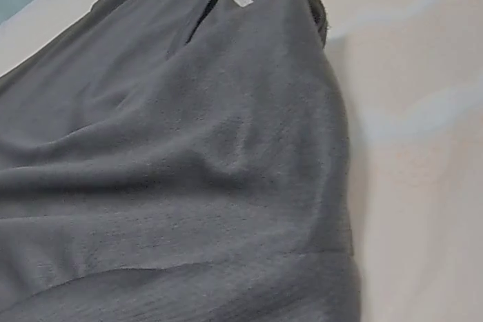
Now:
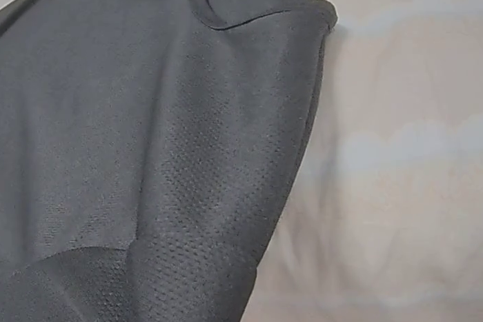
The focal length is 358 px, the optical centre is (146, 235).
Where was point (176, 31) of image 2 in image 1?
[134, 142]
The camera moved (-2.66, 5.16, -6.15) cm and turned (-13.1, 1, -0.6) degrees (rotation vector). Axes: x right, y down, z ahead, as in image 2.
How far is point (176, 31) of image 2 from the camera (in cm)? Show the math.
In image 1: (134, 142)
Lens distortion: too large to triangulate
Depth by eye: about 20.9 cm
